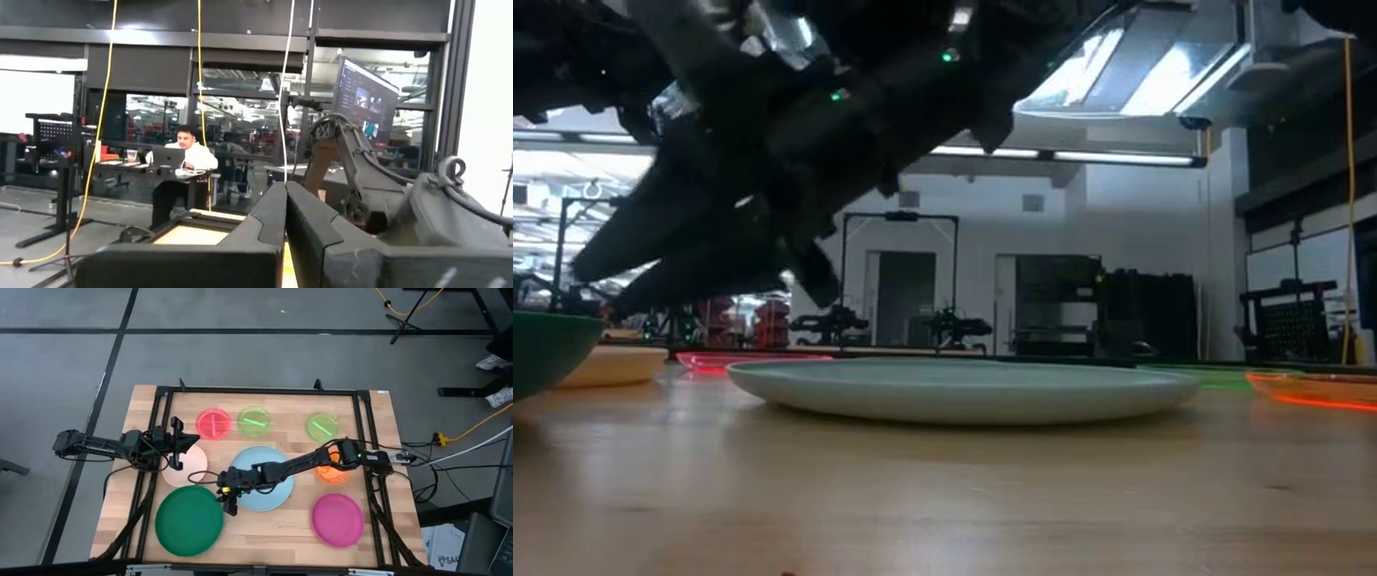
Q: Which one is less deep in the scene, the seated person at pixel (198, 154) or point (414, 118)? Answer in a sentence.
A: Comparing the seated person at pixel (198, 154) and point (414, 118), the smaller distance from the camera belongs to the seated person at pixel (198, 154).
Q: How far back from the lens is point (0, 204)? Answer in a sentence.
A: The depth at point (0, 204) is 3.09 meters.
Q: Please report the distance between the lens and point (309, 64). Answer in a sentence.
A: Point (309, 64) is at a depth of 3.23 meters.
